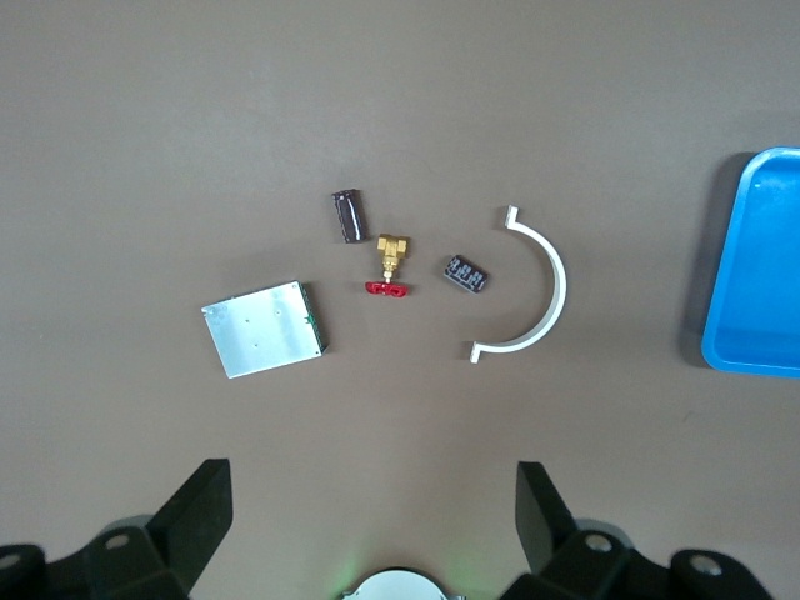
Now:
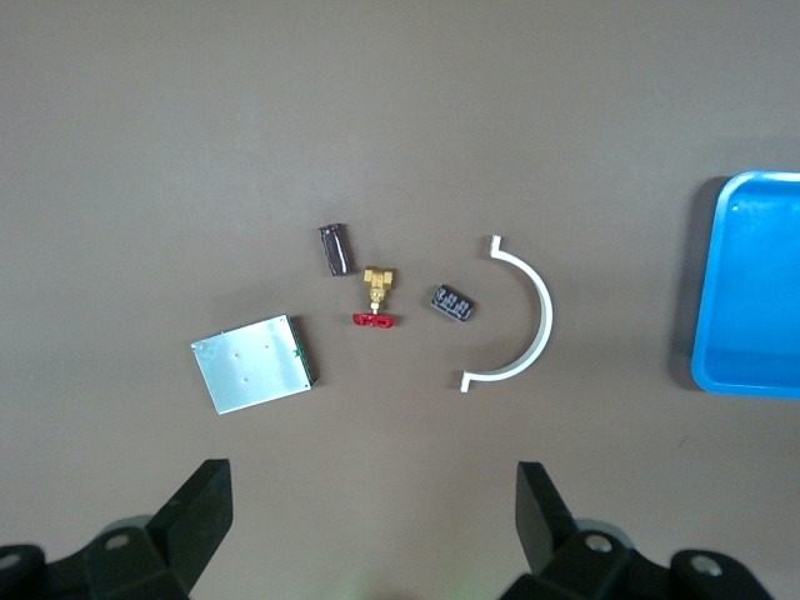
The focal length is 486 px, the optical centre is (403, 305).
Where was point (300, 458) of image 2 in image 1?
[309, 423]
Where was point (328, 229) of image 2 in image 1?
[342, 195]
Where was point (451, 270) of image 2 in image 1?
[466, 240]
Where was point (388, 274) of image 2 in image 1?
[401, 243]
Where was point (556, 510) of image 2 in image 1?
on the gripper
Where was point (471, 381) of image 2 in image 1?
[482, 353]
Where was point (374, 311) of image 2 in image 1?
[387, 280]
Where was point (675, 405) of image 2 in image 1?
[682, 381]
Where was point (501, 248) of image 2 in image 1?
[518, 219]
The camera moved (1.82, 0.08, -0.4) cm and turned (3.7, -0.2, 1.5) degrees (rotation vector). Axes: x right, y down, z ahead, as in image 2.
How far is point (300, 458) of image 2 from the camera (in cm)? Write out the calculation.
Same point in image 1: (309, 423)
Lens distortion: small
Without the rotation = (309, 423) rotated by (-3.7, 0.2, -1.5) degrees = (313, 459)
Disparity in x = 313 - 300 = 13 px
Pixels from centre = 313 - 403 = -90 px
Depth = (focal length · move right - pixels from centre · move ahead) / disparity = (486 · 1.82 - (-90) · (-0.4)) / 13 = (884.52 - 36) / 13 = 848.52 / 13 = 65.3 cm
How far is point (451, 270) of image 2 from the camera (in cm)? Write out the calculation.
Same point in image 1: (466, 240)
Lens distortion: small
Without the rotation = (466, 240) rotated by (-3.7, 0.2, -1.5) degrees = (466, 270)
Disparity in x = 466 - 451 = 15 px
Pixels from centre = 466 - 403 = 63 px
Depth = (focal length · move right - pixels from centre · move ahead) / disparity = (486 · 1.82 - 63 · (-0.4)) / 15 = (884.52 - (-25.2)) / 15 = 909.72 / 15 = 60.6 cm
